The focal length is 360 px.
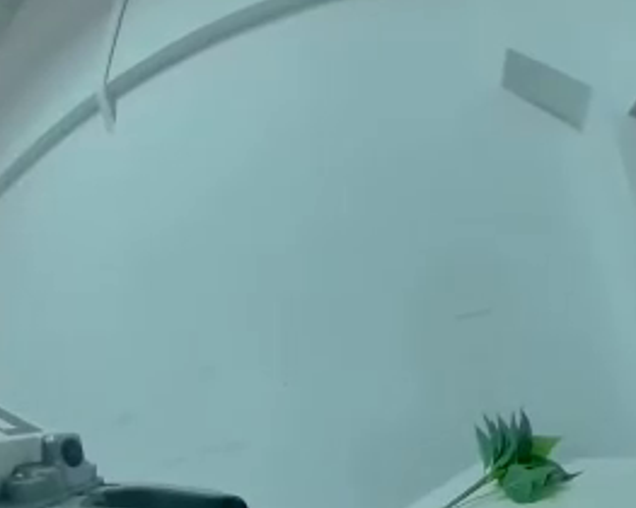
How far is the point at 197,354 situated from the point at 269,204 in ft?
1.370

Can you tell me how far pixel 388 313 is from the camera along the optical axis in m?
0.819

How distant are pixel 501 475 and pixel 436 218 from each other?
1.925ft

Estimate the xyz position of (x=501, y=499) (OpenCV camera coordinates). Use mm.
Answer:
(231, 340, 387)

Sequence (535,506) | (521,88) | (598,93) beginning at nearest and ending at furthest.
(535,506)
(598,93)
(521,88)

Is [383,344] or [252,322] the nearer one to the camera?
[383,344]

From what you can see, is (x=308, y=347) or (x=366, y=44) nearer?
(x=308, y=347)

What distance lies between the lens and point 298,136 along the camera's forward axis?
1.045 m

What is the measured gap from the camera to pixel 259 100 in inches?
44.77

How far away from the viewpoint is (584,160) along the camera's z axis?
0.737 m

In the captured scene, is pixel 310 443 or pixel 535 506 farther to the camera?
pixel 310 443

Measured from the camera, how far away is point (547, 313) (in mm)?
674

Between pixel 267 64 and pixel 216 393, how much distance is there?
0.921 m

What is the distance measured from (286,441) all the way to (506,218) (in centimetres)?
73.6

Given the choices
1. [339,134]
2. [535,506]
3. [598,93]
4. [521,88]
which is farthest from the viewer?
[339,134]

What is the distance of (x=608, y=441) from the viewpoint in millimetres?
533

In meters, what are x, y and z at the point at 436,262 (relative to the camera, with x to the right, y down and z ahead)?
(0.256, 0.012, 0.807)

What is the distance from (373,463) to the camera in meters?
0.742

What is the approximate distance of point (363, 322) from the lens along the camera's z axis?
0.835m

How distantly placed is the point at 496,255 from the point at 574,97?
0.415 m

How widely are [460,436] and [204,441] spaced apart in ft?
2.189

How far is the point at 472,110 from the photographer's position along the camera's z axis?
881mm

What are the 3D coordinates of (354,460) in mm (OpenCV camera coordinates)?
(52, 458, 762)
